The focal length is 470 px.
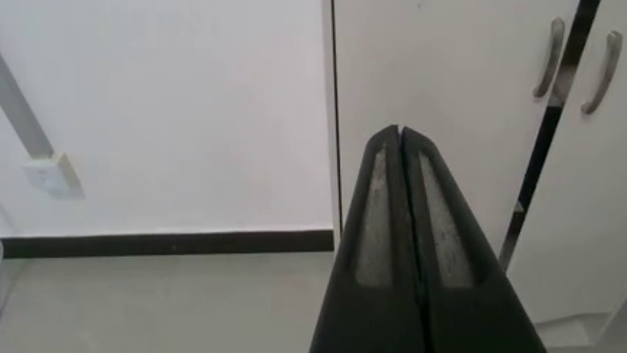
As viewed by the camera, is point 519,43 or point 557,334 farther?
point 557,334

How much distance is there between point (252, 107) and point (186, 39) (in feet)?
0.441

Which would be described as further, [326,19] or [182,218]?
[182,218]

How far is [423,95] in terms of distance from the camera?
0.426m

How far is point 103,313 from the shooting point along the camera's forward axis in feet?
2.945

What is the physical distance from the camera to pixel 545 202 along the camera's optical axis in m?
0.531

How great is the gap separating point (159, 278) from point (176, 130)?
0.321 metres

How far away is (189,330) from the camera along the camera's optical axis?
0.859 meters

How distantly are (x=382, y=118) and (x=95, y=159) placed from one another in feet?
1.844

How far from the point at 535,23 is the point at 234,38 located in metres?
0.407

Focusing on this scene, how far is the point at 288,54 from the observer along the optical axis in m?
0.668

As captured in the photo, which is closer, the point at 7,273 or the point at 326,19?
the point at 326,19

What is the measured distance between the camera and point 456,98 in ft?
1.410

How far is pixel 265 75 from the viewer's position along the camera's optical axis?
0.694 meters

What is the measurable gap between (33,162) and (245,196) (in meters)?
0.334

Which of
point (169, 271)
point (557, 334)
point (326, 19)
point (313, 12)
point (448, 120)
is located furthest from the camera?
point (169, 271)

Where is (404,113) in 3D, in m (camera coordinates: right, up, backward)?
(0.085, 0.059, -0.438)

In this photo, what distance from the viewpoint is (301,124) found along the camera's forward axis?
0.752 metres

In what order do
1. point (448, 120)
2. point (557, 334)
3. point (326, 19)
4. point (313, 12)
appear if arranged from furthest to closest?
point (557, 334) → point (313, 12) → point (448, 120) → point (326, 19)

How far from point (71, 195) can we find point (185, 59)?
1.196ft

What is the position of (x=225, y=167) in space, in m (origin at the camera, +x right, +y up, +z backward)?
(-0.146, 0.015, -0.821)

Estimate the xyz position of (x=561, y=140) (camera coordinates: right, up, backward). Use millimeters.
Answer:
(255, 37, -467)

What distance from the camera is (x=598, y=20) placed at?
1.236 feet
